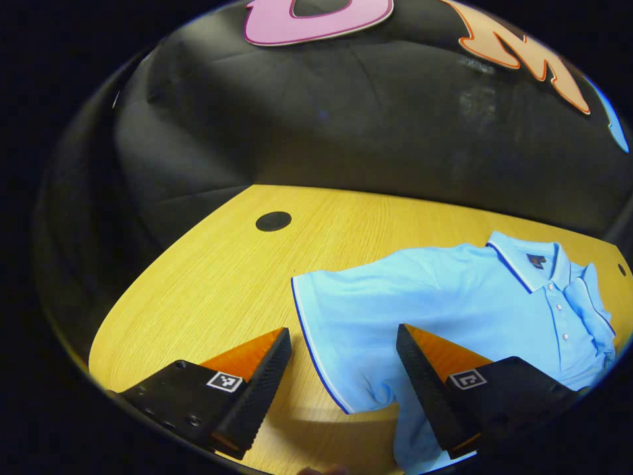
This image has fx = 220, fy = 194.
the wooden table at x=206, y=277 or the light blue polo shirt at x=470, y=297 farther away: The wooden table
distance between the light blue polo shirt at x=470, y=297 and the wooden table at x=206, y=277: 26.9 centimeters
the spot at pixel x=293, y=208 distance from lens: 31.3 centimeters
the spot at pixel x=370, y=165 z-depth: 30.4 centimeters
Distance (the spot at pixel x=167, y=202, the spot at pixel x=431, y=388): 61.9 centimeters
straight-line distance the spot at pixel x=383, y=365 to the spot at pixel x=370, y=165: 30.1 centimeters
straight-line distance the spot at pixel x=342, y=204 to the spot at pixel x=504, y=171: 28.0 centimeters
